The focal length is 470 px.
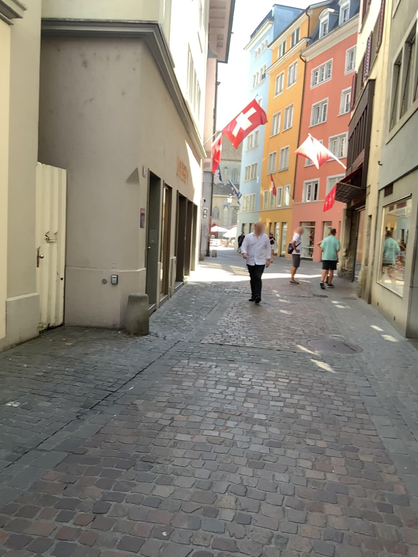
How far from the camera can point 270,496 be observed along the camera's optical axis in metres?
2.54

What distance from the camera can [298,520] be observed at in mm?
2354

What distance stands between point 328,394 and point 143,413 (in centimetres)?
176

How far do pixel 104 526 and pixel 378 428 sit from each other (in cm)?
228

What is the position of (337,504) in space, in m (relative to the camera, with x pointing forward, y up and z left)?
(2.51, -1.23, -0.69)

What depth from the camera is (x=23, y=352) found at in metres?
4.92

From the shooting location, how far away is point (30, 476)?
2.64m

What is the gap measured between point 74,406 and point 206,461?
4.37 feet

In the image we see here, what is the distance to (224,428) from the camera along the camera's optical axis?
3381mm

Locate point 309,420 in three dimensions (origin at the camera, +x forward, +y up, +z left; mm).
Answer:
(3652, -1121, -778)

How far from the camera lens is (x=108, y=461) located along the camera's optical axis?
282 cm

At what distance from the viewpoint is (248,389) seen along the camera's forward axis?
4301 mm

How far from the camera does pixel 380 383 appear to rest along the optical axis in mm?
4805

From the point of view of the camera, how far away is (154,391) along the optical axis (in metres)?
4.12

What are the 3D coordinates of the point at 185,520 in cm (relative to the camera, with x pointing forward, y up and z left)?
(228, -119, 12)
